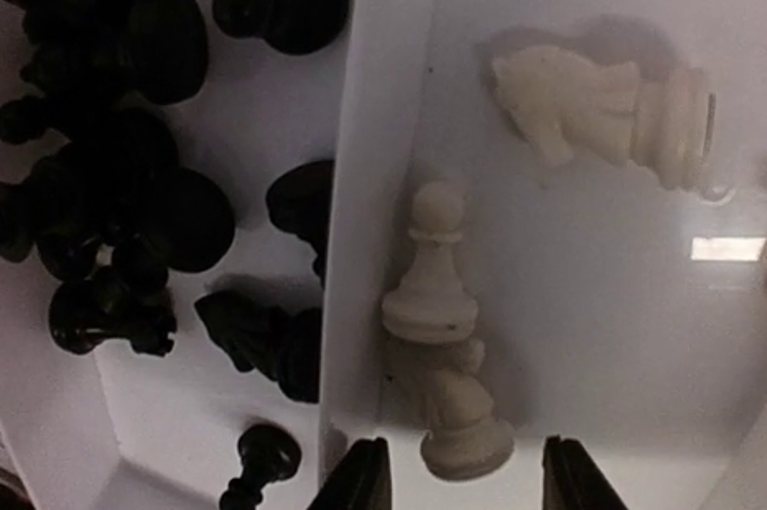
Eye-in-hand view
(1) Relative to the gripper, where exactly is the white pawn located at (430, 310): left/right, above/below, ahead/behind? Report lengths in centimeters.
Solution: left by 0.6, then up by 3.1, then forward by 0.8
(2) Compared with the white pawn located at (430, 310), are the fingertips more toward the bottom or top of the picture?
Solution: bottom
